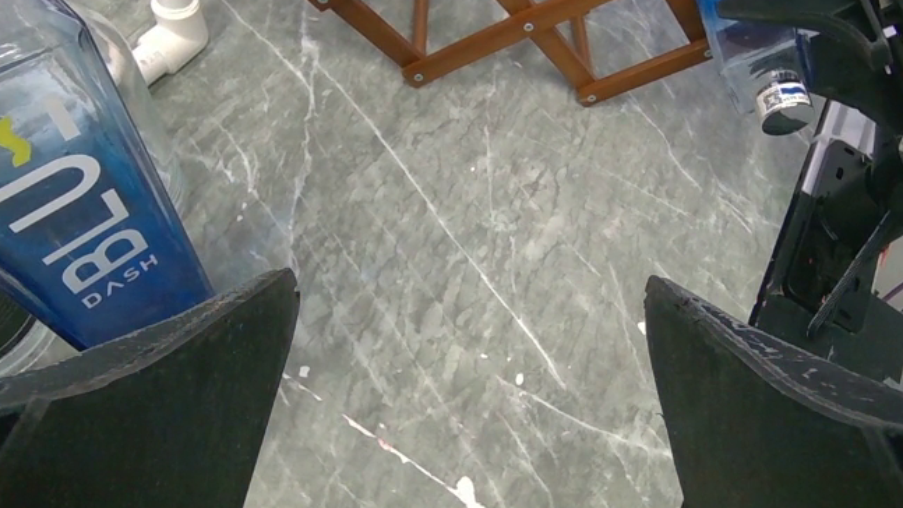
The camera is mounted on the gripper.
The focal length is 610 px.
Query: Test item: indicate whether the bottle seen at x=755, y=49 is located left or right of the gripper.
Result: Right.
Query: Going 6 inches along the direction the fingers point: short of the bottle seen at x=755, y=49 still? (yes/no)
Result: Yes.
